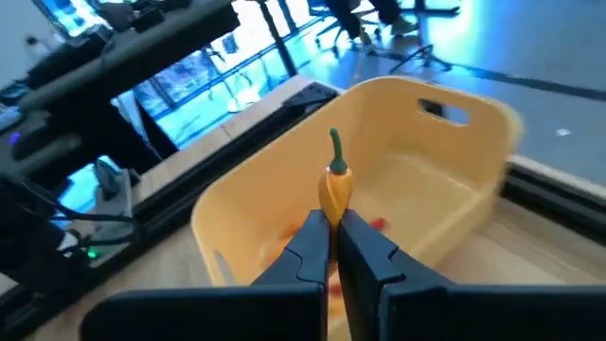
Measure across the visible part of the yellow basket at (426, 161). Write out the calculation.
Actual size ≈ 20.6 cm
Edges: (203, 192), (506, 161)
Apparent size = √((506 - 203)² + (192 - 161)²) = 305 px
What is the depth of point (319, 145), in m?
0.274
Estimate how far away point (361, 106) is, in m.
0.277
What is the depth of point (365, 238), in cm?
8.1
